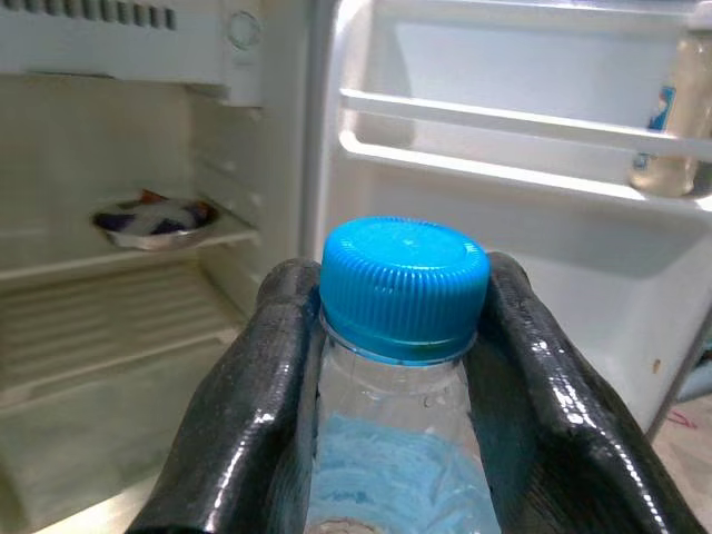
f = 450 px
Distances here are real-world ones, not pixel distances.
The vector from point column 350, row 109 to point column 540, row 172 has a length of 18.7 centimeters.
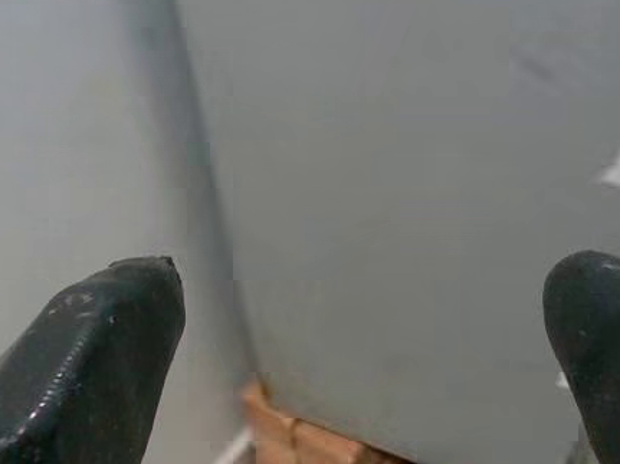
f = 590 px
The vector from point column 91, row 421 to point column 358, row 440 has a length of 74.7 centimeters.
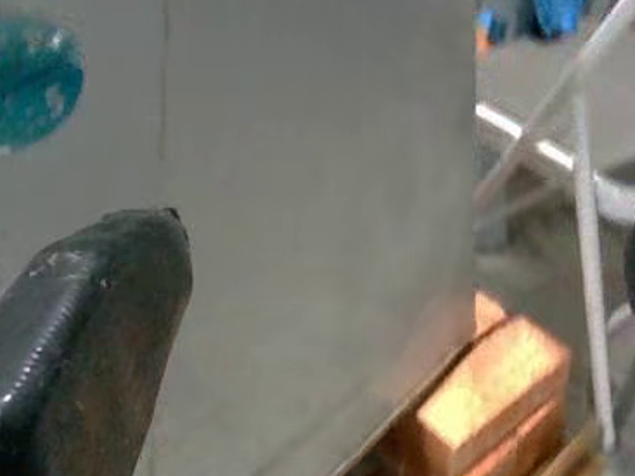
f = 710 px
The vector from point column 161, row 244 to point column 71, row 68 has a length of 31.8 centimeters.
